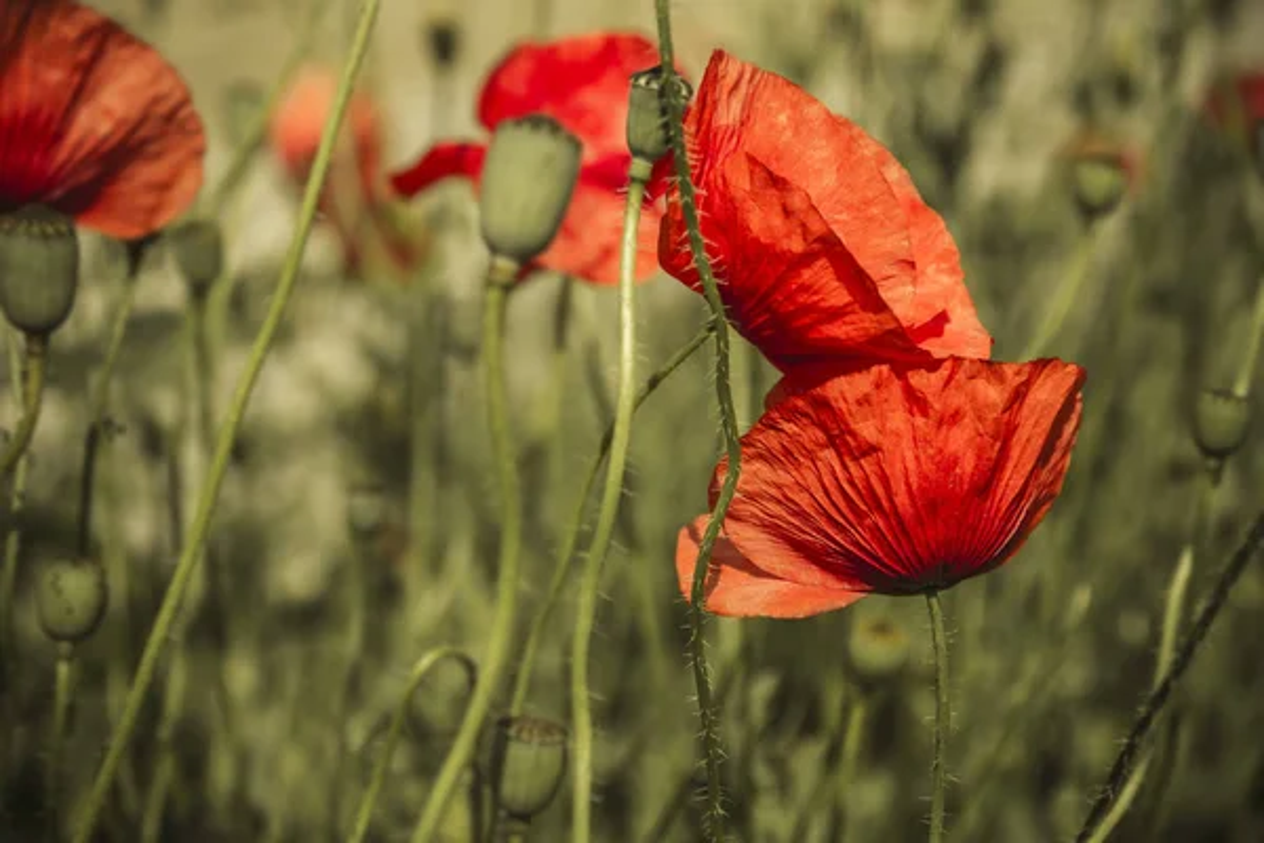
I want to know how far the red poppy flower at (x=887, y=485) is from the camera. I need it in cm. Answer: The z-distance from the camera to the red poppy flower at (x=887, y=485) is 32.8 centimeters.
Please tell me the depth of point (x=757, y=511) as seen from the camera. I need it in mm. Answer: Seen from the camera, point (x=757, y=511) lies at a depth of 339 millimeters.
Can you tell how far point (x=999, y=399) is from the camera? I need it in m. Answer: Measured from the camera, point (x=999, y=399) is 0.320 meters away.
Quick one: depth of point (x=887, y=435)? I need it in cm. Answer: Point (x=887, y=435) sits 32.4 centimeters from the camera.
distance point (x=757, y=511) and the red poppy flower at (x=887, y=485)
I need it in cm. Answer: The actual distance between point (x=757, y=511) and the red poppy flower at (x=887, y=485) is close to 2.1 centimeters.
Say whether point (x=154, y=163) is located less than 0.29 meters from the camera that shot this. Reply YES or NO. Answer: NO
